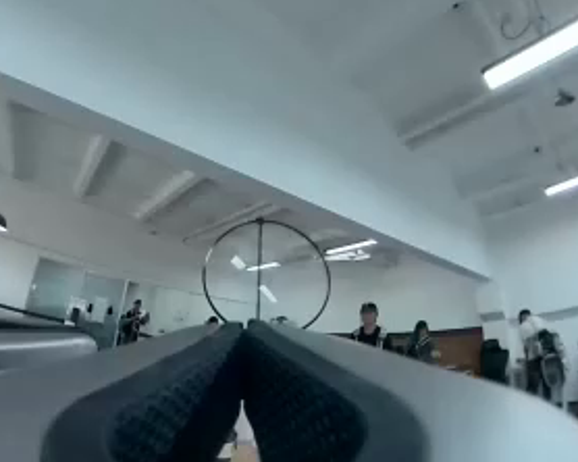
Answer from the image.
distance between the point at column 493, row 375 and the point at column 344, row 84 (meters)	4.651
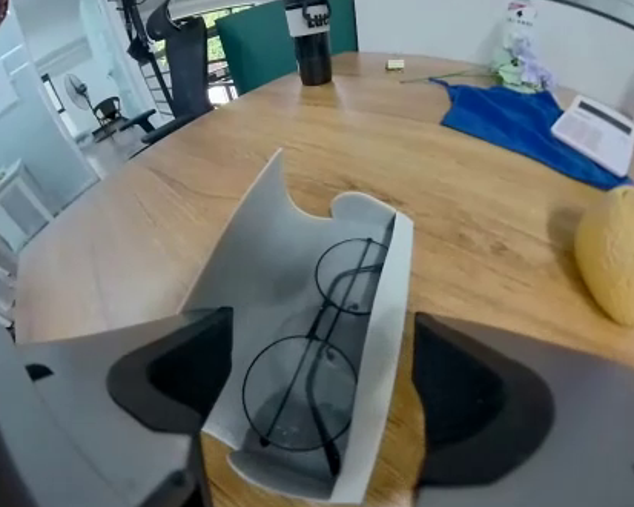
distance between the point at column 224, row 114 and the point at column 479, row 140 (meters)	0.425
